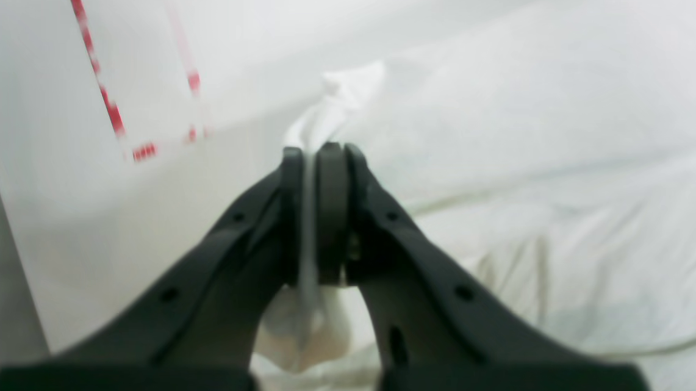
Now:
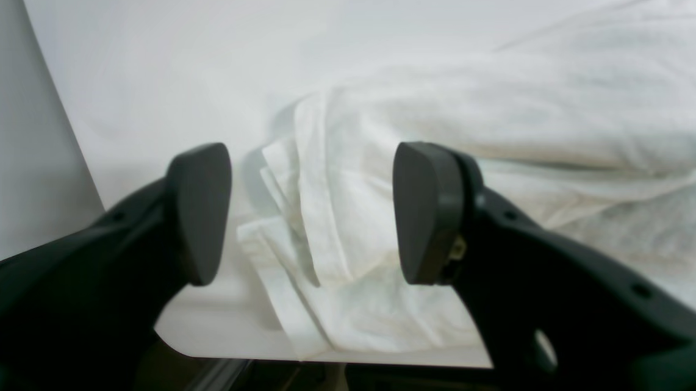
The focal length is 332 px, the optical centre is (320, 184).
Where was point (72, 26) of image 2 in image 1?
[58, 228]
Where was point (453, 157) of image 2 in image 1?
on the gripper
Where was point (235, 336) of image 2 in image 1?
out of view
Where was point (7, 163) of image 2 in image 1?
out of view
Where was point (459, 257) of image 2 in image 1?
on the gripper
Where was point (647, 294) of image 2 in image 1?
on the gripper
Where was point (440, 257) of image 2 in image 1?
on the gripper
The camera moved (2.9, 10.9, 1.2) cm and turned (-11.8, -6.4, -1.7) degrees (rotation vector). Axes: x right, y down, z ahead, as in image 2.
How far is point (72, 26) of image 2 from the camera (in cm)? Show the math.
In image 1: (58, 228)
Lens distortion: small
With the camera's turn undone = (58, 228) rotated by (11.8, 6.4, 1.7) degrees = (114, 152)
Shift in y = 152 - 26 = 126 px
Pixels from centre = 152 - 184 = -32 px
Depth = (focal length * move down - pixels from centre * move ahead) / shift = (332 * 10.9 - (-32) * 1.2) / 126 = (3618.8 - (-38.4)) / 126 = 3657.2 / 126 = 29.0 cm
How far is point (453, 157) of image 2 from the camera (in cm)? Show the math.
In image 1: it moves with the camera, so can't triangulate
Depth by eye ≈ 8.4 cm
